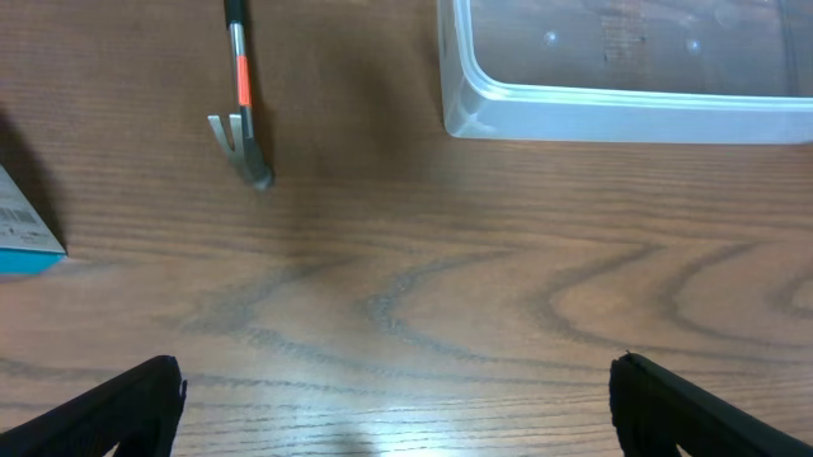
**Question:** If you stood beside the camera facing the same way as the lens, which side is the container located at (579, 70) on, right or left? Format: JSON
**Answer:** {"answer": "right"}

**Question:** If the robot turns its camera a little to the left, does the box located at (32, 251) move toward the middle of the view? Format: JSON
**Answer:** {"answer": "yes"}

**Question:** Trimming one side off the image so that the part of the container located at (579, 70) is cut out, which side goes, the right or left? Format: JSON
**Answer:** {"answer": "right"}

